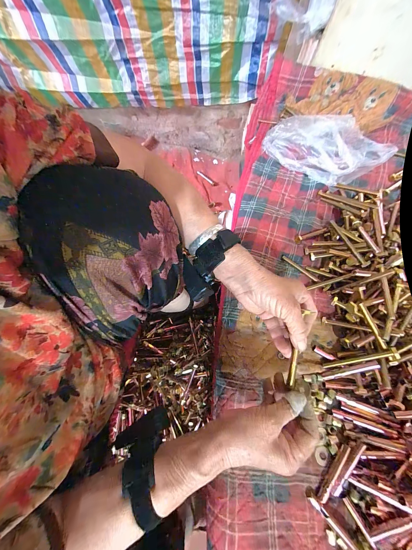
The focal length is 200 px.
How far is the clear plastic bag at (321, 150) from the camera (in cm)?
47.3
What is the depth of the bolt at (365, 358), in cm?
33.4
